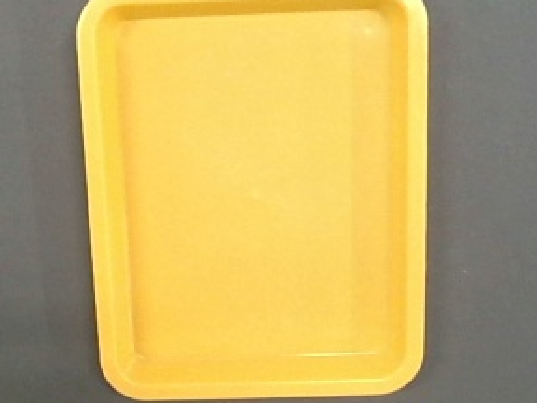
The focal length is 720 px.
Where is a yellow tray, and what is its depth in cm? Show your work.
Location: (256, 109)
Opposite edges: (89, 194), (426, 183)
Size in the image = √((426 − 89)² + (194 − 183)²) = 337 px
True size ≈ 26.5 cm
Depth = focal length × true size ÷ size in the image = 720 × 26.5 ÷ 337 = 56.6 cm
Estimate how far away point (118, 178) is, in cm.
58.7
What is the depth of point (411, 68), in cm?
55.0
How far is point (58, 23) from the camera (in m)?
0.580
